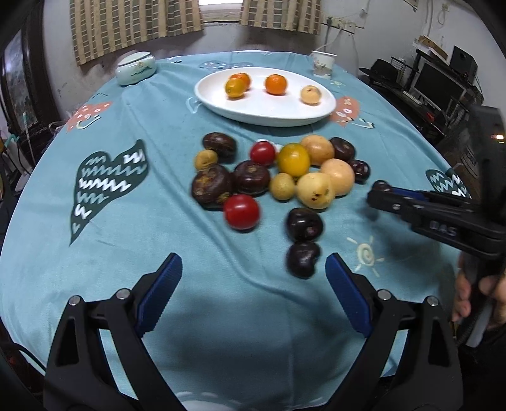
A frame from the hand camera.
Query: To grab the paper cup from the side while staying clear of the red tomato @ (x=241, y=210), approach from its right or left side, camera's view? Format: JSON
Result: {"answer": "right"}
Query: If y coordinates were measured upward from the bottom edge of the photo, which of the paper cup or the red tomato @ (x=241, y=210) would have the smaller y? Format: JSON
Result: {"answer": "the red tomato"}
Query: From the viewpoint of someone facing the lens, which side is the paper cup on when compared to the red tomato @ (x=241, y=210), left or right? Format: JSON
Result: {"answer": "left"}
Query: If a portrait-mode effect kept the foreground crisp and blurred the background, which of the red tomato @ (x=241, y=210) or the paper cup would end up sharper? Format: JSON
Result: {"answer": "the red tomato"}
